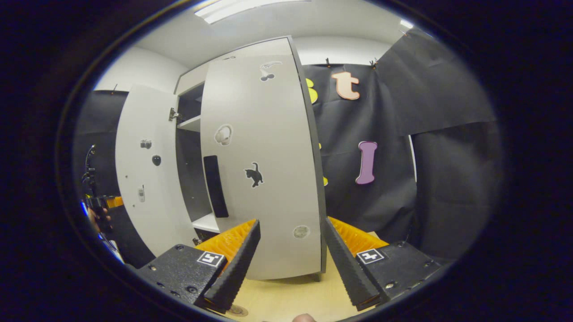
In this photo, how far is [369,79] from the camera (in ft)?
2.38

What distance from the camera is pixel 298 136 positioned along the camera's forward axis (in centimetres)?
32.7

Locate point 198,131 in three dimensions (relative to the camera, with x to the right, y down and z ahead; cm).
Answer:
(-40.0, -16.7, 54.6)

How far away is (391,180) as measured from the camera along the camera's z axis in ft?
2.38

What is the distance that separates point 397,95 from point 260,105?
836 mm

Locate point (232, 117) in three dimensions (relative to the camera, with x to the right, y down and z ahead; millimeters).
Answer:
(-147, -138, 343)

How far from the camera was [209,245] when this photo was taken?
0.08 m

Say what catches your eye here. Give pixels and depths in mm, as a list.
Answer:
- cat sticker [254,174]: 340 mm

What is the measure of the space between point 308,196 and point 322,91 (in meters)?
0.82

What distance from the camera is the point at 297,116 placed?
0.33m

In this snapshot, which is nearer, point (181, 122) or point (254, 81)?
point (254, 81)

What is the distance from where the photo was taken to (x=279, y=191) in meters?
0.34

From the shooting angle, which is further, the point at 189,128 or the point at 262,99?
the point at 189,128

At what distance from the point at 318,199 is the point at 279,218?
0.379 feet

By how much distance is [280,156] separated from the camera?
0.33 metres

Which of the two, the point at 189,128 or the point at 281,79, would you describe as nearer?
the point at 281,79

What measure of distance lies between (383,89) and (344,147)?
0.58 metres

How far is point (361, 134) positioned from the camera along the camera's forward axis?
77.0cm
